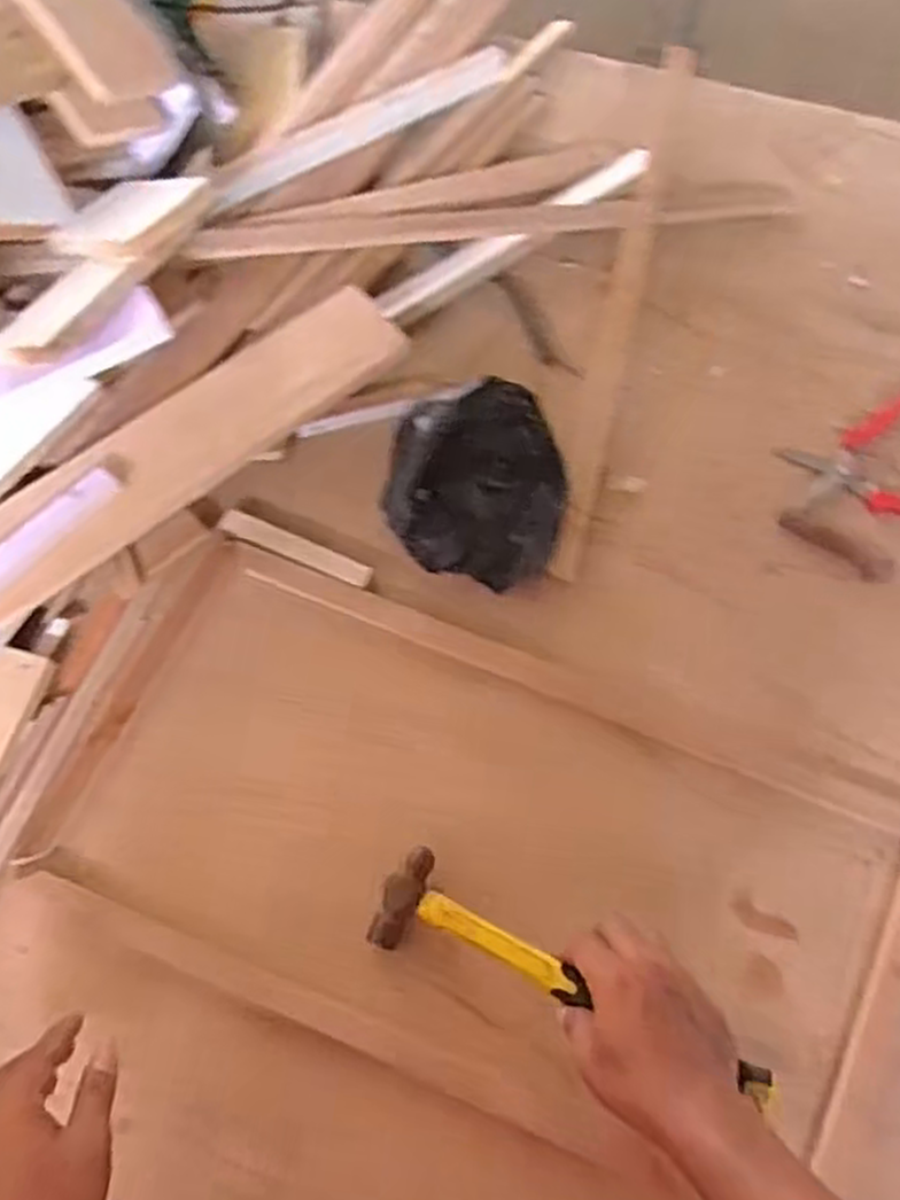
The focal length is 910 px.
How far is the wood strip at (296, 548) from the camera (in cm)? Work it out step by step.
Edges: (220, 519), (372, 579)
Physical span ~ 14.9 cm
Apparent span = sqrt((372 - 220)**2 + (579 - 519)**2) = 163 px
Depth = focal length * physical span / apparent span = 910 * 14.9 / 163 = 83.2 cm
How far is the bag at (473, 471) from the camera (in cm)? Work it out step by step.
Edges: (495, 377), (495, 593)
Physical span ~ 19.1 cm
Apparent span = 593 - 377 = 216 px
Depth = focal length * physical span / apparent span = 910 * 19.1 / 216 = 80.5 cm
